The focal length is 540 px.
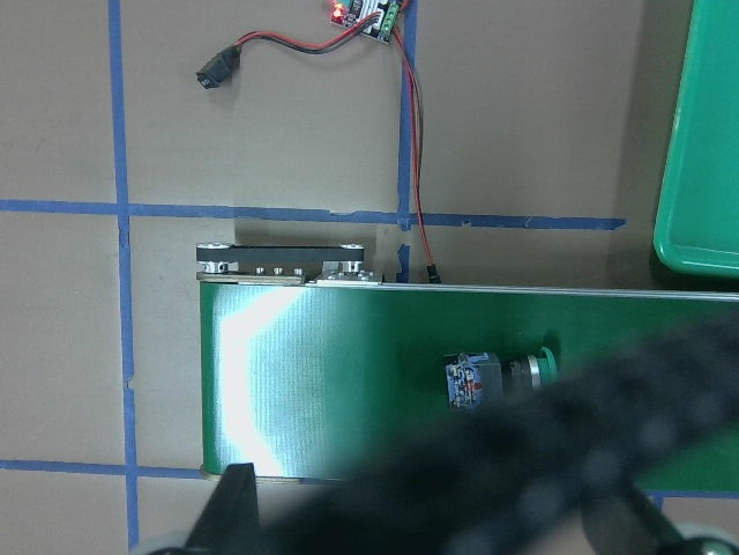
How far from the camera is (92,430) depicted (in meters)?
0.488

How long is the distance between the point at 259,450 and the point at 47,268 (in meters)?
0.248

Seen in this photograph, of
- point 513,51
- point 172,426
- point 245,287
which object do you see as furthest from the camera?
point 172,426

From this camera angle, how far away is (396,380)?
397mm

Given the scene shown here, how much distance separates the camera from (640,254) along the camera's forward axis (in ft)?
1.481

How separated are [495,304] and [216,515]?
11.79 inches

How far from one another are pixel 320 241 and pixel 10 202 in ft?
0.880

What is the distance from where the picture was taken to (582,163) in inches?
17.38

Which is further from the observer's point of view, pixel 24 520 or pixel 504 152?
pixel 24 520

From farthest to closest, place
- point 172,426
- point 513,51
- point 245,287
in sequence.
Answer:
point 172,426 > point 513,51 > point 245,287

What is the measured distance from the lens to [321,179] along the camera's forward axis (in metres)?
0.449

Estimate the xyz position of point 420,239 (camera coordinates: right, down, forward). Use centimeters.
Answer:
(4.1, -3.4, 45.4)

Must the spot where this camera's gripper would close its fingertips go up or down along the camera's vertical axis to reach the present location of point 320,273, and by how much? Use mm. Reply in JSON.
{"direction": "up", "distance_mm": 62}

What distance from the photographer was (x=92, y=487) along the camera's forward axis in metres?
0.496

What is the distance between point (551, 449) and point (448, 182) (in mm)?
279

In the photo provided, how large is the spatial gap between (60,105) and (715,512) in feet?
2.209

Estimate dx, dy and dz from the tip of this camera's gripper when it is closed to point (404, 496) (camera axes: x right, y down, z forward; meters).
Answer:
(-0.002, 0.016, 0.020)

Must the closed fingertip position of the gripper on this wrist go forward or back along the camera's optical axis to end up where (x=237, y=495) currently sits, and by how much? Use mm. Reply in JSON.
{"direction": "back", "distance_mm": 33}

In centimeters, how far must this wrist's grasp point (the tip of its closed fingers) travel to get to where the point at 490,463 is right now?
4.9

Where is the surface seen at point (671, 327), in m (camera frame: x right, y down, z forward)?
(0.217, 0.035, 0.389)

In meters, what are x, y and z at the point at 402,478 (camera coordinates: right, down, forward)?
(0.010, 0.070, 0.189)

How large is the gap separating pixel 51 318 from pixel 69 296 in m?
0.027

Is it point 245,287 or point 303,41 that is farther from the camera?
point 303,41

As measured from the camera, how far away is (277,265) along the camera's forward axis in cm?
40.3

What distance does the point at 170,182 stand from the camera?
0.452 meters

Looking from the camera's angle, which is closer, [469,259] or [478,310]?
[478,310]

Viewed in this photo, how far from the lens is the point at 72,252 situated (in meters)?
0.464
